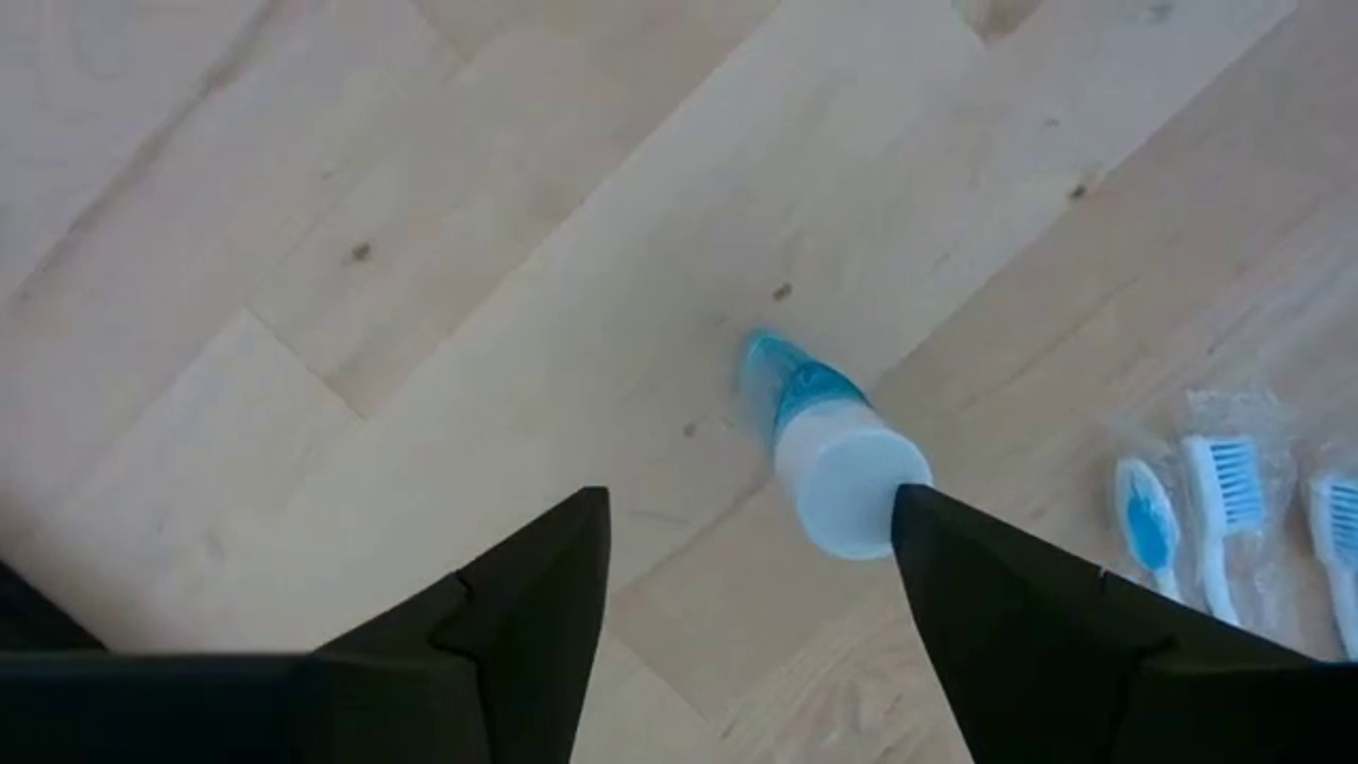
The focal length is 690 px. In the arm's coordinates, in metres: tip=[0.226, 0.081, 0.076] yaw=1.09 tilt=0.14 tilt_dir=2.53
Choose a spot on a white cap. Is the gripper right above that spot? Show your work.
White cap: at (832, 450)
Going straight down, the gripper lands at: (714, 387)
Gap right in the image ~ 0.016 m
Gap up in the image ~ 0.005 m (measured in the arm's xy plane; from this camera angle, the point appears below the landing spot)
Image right, in the arm's axes = (cos(yaw), sin(yaw)) = (cos(1.09), sin(1.09)) = (0.462, 0.887)
Image up, in the arm's axes = (-sin(yaw), cos(yaw)) = (-0.887, 0.462)
Move = gap right * image right + gap up * image up = 0.016 * (0.462, 0.887) + 0.005 * (-0.887, 0.462) = (0.003, 0.017) m
New position = tip + move = (0.226, 0.081) + (0.003, 0.017) = (0.229, 0.098) m
Length of the move = sqrt(0.003**2 + 0.017**2) = 0.017 m
Lined up (within 0.02 m)? 0.017 < 0.02, so yes
